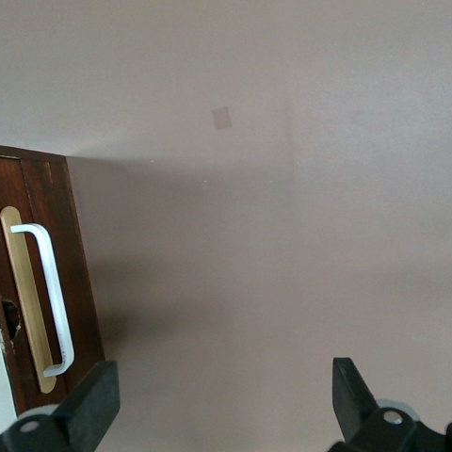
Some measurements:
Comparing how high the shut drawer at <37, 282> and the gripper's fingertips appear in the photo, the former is higher.
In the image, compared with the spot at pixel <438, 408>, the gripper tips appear higher.
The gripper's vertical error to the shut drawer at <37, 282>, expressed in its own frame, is 4 centimetres down.
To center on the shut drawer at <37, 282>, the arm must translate left.
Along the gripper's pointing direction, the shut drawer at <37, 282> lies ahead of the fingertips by 23 centimetres.
